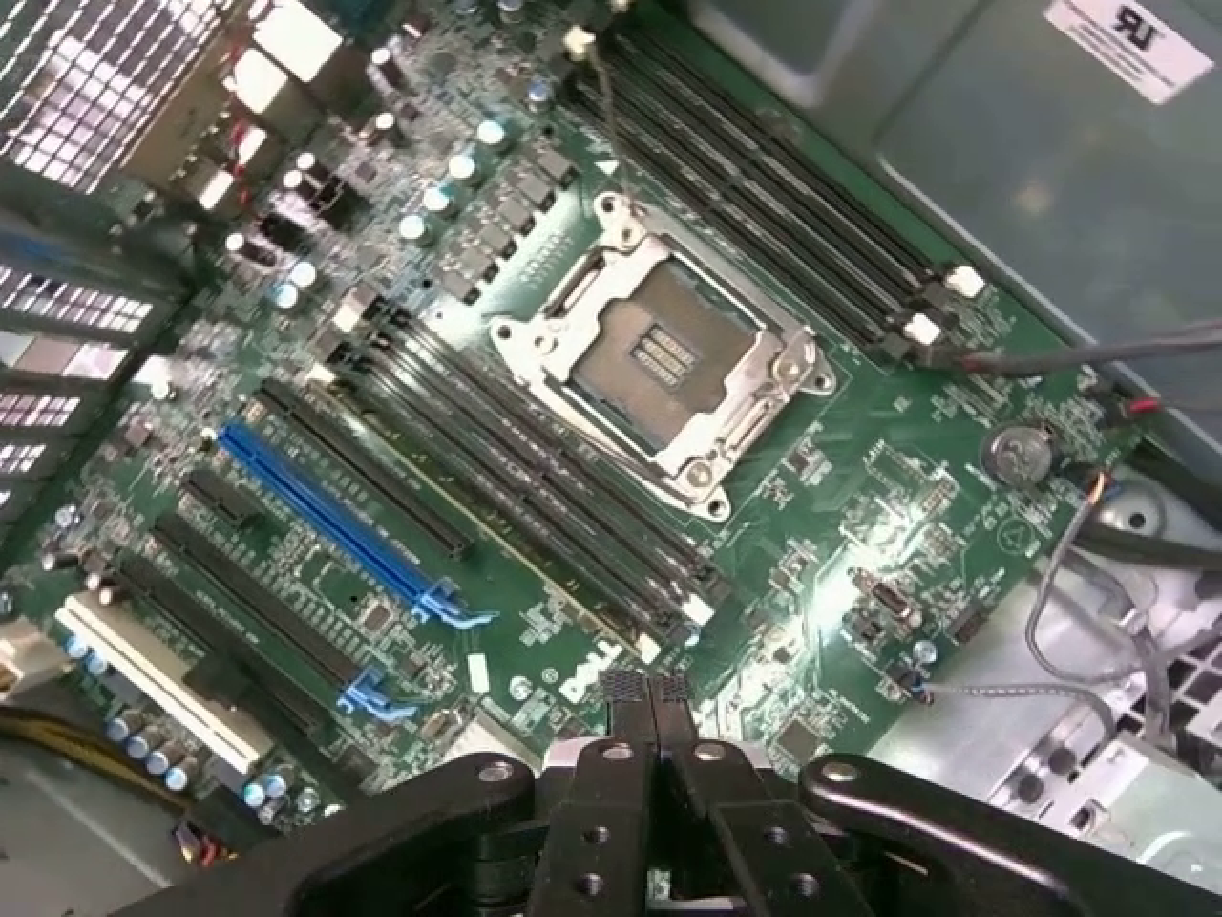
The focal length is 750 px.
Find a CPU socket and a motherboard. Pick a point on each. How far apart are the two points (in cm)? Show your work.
CPU socket: at (659, 352), depth ≈ 25.9 cm
Motherboard: at (545, 392), depth ≈ 26.1 cm
Difference in the image plane ≈ 4.2 cm
Depth difference = 26.1 - 25.9 = 0.2 cm
Total distance = √(difference in the image plane² + depth difference²) = √(4.2² + 0.2²) = 4.2 cm
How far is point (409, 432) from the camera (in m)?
0.263
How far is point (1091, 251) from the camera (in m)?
0.212
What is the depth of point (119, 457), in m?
0.270
